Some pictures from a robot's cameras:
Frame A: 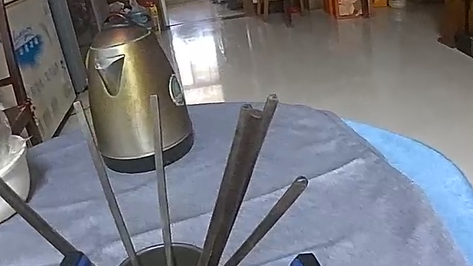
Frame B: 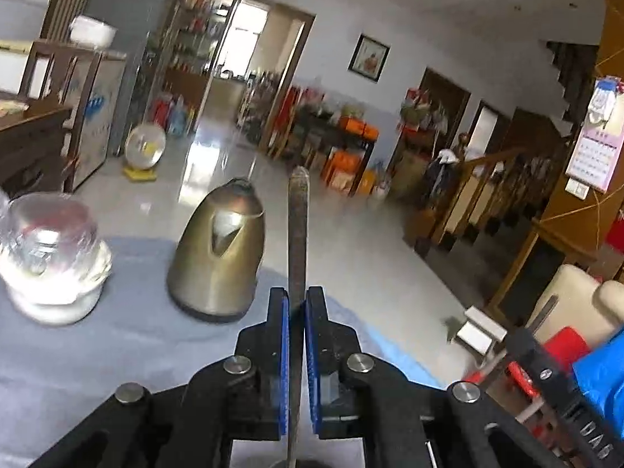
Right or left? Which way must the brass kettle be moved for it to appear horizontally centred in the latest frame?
Right
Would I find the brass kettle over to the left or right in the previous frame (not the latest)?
Left
